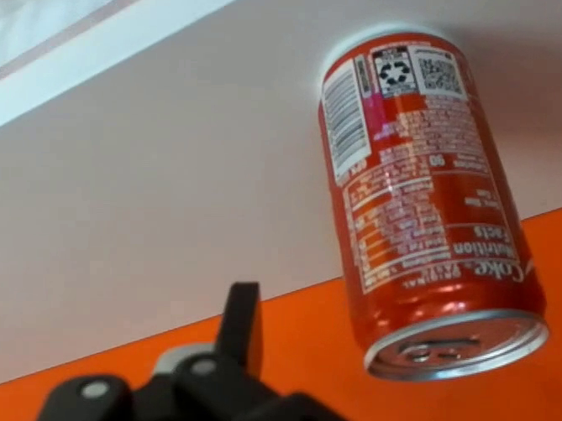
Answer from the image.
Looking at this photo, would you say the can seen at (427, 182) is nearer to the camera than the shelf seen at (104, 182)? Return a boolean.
true
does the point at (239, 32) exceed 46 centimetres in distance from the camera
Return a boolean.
false
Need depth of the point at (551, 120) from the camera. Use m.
0.258 metres, roughly.
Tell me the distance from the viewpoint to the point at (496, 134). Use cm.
It's 26.4 centimetres away.
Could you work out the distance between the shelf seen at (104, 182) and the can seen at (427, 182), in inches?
It's about 6.0 inches.
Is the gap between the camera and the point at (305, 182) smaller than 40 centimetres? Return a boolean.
true
